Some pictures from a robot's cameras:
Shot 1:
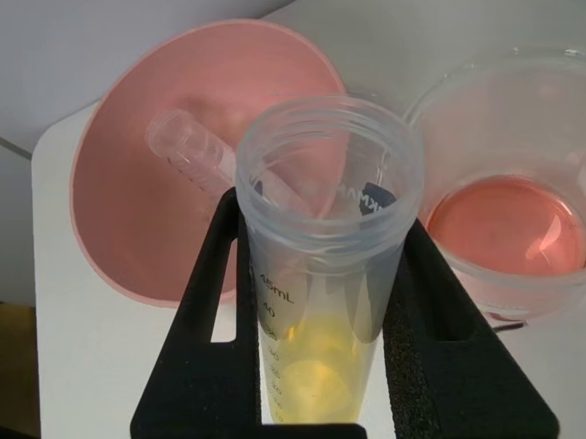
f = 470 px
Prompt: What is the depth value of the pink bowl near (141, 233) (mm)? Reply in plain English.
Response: The pink bowl near (141, 233) sits 264 mm from the camera.

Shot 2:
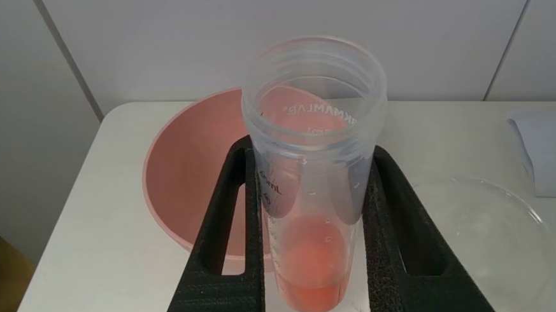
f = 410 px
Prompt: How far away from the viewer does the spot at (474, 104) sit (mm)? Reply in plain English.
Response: The camera depth at the spot at (474, 104) is 405 mm.

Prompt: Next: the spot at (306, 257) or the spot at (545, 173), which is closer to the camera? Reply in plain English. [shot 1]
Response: The spot at (306, 257) and the spot at (545, 173) differ in depth, and the closer of them is the spot at (306, 257).

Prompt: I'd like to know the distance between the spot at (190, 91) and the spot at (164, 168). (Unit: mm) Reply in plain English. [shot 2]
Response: The distance from the spot at (190, 91) to the spot at (164, 168) is 139 mm.

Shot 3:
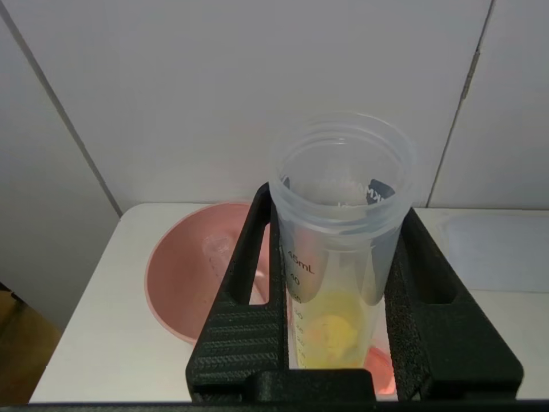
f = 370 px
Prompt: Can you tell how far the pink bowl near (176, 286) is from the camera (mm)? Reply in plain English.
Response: The camera sees the pink bowl near (176, 286) at a depth of 366 mm.

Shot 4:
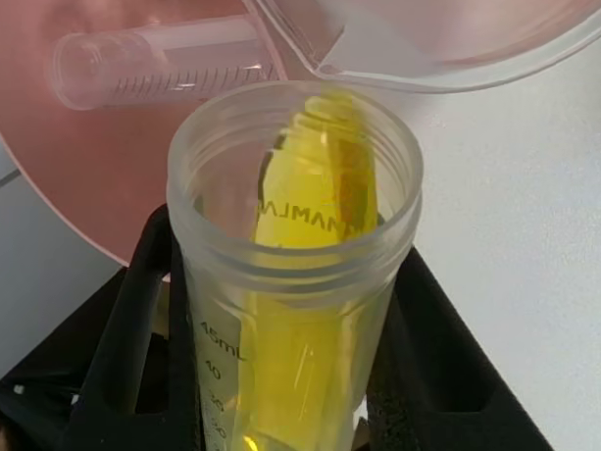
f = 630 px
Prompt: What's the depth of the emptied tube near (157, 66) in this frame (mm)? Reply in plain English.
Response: The depth of the emptied tube near (157, 66) is 244 mm.

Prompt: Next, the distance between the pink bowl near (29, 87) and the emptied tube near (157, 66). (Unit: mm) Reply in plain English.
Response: The direct distance between the pink bowl near (29, 87) and the emptied tube near (157, 66) works out to 59 mm.

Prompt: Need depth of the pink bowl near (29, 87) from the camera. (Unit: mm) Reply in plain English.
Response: The range from the camera to the pink bowl near (29, 87) is 256 mm.

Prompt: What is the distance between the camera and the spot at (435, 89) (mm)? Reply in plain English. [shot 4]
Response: From where the picture was taken, the spot at (435, 89) is about 118 mm away.

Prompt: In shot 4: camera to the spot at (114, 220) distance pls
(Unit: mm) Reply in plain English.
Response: The estimated depth of the spot at (114, 220) from the camera is 266 mm.

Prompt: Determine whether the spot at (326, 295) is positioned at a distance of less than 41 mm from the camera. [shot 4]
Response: No.

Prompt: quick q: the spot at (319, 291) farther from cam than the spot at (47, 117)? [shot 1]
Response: No.

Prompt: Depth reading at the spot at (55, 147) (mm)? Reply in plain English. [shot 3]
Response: From where the picture was taken, the spot at (55, 147) is about 437 mm away.

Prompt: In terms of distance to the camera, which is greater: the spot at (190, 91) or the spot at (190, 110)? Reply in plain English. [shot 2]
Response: Comparing the spot at (190, 91) with the spot at (190, 110), the object at greater depth is the spot at (190, 91).

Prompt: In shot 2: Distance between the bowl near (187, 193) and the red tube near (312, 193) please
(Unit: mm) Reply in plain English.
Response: Between the bowl near (187, 193) and the red tube near (312, 193), the distance is 230 mm.

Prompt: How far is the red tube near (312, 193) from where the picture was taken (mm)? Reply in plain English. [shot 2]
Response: The distance between the lens and the red tube near (312, 193) is 106 mm.

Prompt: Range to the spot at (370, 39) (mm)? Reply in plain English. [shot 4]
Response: The spot at (370, 39) is at a depth of 135 mm.

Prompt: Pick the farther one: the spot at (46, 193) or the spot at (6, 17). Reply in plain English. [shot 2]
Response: From the camera's viewpoint, the farther of the spot at (46, 193) and the spot at (6, 17) is the spot at (46, 193).

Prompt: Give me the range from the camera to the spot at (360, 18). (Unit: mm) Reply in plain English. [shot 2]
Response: The camera depth at the spot at (360, 18) is 348 mm.

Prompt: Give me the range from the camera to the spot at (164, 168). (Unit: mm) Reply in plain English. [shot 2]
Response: Looking through the camera, the spot at (164, 168) is about 302 mm away.

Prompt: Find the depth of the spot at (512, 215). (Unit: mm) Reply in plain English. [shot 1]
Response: The camera is separated from the spot at (512, 215) by 239 mm.

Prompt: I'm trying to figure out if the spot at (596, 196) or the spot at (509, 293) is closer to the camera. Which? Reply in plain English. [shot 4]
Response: Between the spot at (509, 293) and the spot at (596, 196), the nearer to the camera turns out to be the spot at (596, 196).

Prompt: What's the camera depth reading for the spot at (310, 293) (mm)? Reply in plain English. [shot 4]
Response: Seen from the camera, the spot at (310, 293) lies at a depth of 90 mm.

